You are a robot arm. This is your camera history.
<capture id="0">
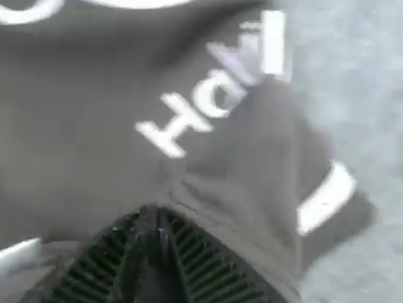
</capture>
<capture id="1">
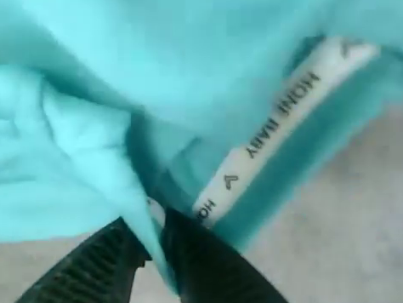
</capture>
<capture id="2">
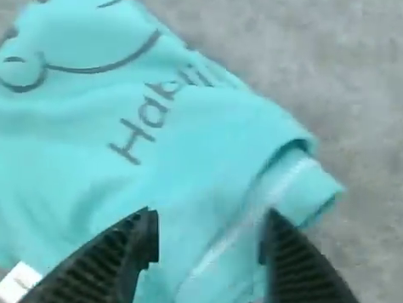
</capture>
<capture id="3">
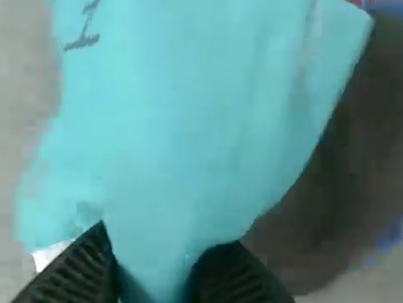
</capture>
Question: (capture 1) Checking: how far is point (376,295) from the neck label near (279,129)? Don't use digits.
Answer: Eleven centimetres

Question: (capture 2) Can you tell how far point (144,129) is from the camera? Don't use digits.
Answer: Eighteen centimetres

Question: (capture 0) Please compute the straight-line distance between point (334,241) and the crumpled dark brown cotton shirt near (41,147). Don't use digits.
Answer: Twelve centimetres

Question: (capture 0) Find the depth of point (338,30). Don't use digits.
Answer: Fourteen centimetres

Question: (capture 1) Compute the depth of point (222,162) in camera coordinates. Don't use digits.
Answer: Twelve centimetres

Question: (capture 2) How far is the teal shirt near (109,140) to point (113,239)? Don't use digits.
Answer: Eight centimetres

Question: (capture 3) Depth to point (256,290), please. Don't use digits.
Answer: Nine centimetres

